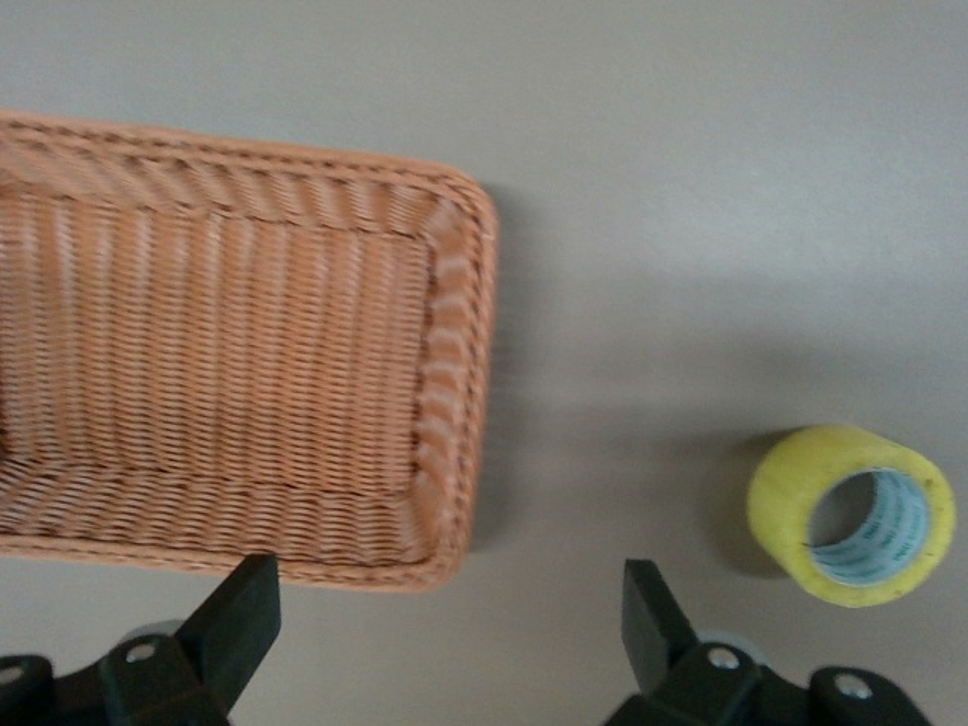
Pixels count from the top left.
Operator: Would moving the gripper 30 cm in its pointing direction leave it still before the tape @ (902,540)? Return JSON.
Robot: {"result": false}
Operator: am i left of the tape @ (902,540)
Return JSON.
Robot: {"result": true}
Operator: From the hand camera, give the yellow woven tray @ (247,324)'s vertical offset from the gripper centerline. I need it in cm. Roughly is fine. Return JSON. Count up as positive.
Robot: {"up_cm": 7}
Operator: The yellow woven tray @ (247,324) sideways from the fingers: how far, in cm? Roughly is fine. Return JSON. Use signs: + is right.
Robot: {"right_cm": -14}
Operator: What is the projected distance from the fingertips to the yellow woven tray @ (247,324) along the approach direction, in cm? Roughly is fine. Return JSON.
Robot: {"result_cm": 21}
